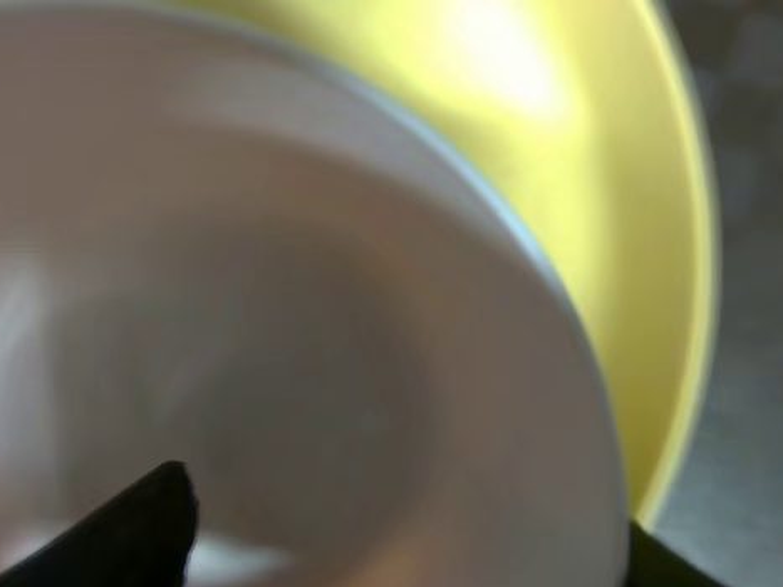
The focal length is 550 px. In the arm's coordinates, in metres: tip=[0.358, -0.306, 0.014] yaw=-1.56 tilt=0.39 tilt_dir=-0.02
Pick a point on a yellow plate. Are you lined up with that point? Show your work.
Yellow plate: pixel (540, 77)
Where the gripper would land: (348, 466)
Gap right in the image ≈ 0.036 m
Gap up in the image ≈ 0.077 m
Image right, in the arm's axes = (cos(yaw), sin(yaw)) = (cos(-1.56), sin(-1.56)) = (0.011, -1.000)
Image up, in the arm's axes = (-sin(yaw), cos(yaw)) = (1.000, 0.011)
Move = gap right × image right + gap up × image up = 0.036 × (0.011, -1.000) + 0.077 × (1.000, 0.011) = (0.077, -0.035) m
Goal = tip + move = (0.358, -0.306) + (0.077, -0.035) = (0.435, -0.341) m
Length of the move = √(0.077² + (-0.035)²) = 0.085 m
Lined up (within 0.02 m)? 0.085 ≥ 0.02, so no
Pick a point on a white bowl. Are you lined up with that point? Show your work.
White bowl: pixel (168, 259)
Where the gripper would land: (348, 466)
Gap right in the image ≈ -0.036 m
Gap up in the image ≈ 0.041 m
Image right, in the arm's axes = (cos(yaw), sin(yaw)) = (cos(-1.56), sin(-1.56)) = (0.011, -1.000)
Image up, in the arm's axes = (-sin(yaw), cos(yaw)) = (1.000, 0.011)
Move = gap right × image right + gap up × image up = -0.036 × (0.011, -1.000) + 0.041 × (1.000, 0.011) = (0.041, 0.036) m
Goal = tip + move = (0.358, -0.306) + (0.041, 0.036) = (0.399, -0.270) m
Length of the move = √(0.041² + 0.036²) = 0.055 m
Lined up (within 0.02 m)? 0.055 ≥ 0.02, so no
